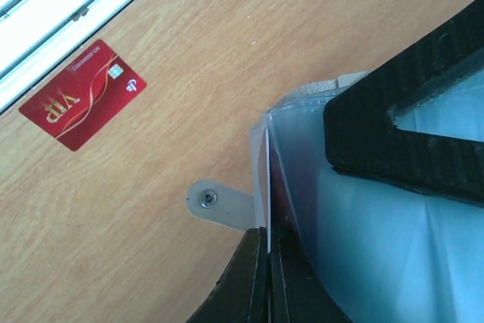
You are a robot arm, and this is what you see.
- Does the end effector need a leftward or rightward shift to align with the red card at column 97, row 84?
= left
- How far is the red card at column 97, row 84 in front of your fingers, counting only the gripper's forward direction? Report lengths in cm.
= 19.2
